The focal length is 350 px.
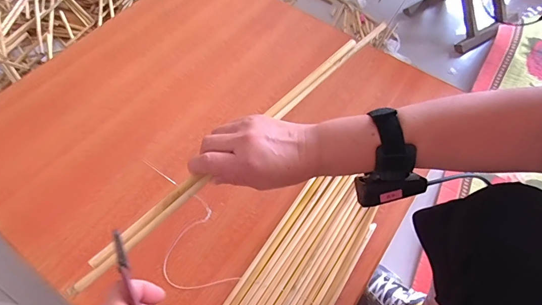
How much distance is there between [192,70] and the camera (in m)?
0.693

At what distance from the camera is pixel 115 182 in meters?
0.559

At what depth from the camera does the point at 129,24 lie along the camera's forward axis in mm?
755

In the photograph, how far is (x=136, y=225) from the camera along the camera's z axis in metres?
0.342

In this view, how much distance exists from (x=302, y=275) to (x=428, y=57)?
878 millimetres

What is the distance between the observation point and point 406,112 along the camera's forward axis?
0.355 meters

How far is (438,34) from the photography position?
1.145 metres

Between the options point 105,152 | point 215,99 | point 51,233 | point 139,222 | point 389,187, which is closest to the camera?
point 139,222

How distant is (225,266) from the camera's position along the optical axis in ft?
1.676

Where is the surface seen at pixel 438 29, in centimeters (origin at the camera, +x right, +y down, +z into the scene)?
(53.8, -39.5, 115.1)

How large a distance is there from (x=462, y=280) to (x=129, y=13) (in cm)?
78.7

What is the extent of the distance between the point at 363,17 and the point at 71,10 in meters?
0.915

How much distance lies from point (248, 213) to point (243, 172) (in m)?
0.221

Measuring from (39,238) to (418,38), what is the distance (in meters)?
1.117

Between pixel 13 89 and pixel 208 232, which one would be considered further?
pixel 13 89

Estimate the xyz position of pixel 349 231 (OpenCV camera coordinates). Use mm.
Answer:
(117, 118, 536)

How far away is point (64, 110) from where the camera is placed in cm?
61.4

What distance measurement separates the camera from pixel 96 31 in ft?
2.442

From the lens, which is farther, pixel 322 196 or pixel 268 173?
pixel 322 196

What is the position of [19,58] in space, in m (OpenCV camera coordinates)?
(-0.706, -0.265, 0.961)

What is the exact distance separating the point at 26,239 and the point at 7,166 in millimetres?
132

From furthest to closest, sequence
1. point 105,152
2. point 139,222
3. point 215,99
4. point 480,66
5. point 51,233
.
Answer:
point 480,66, point 215,99, point 105,152, point 51,233, point 139,222

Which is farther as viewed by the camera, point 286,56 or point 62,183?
point 286,56
